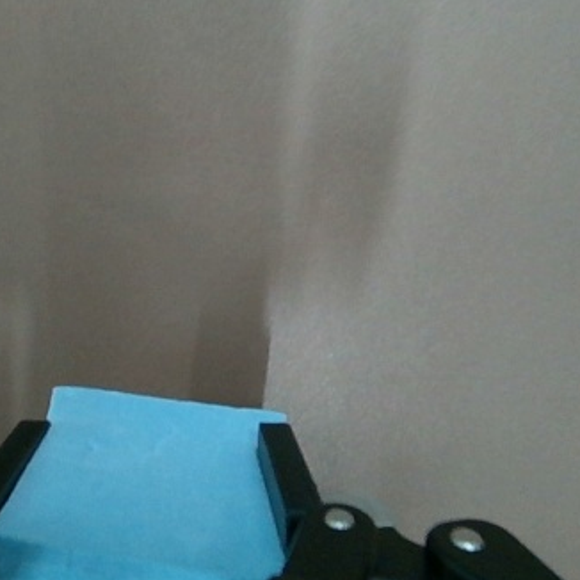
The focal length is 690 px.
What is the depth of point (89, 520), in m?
0.122
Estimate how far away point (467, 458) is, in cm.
19.7
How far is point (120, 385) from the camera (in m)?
0.198
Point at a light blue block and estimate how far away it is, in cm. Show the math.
Location: (132, 532)
Edges: (2, 513), (271, 517)
Size in pixels = √((271 − 2)² + (517 − 513)²) = 269 px
Actual size ≈ 4.8 cm
Depth = focal length × actual size ÷ size in pixels = 690 × 4.8 ÷ 269 = 12.3 cm
